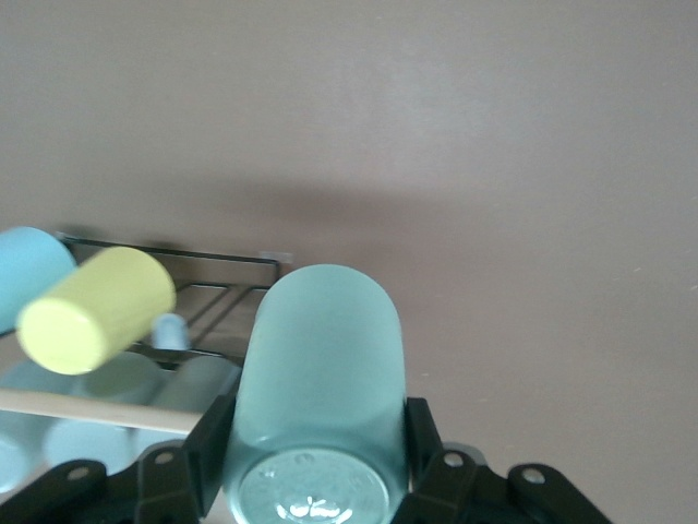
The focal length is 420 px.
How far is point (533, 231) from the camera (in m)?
0.398
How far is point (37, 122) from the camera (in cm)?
39.4
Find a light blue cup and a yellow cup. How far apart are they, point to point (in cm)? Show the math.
Light blue cup: pixel (35, 261), depth ≈ 31.2 cm
Yellow cup: pixel (105, 306), depth ≈ 28.1 cm
Gap across the image ≈ 7.7 cm
Depth gap = 31.2 - 28.1 = 3.1 cm
Total distance = sqrt(gap across the image^2 + depth gap^2) = sqrt(7.7^2 + 3.1^2) = 8.3 cm
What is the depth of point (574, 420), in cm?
45.0
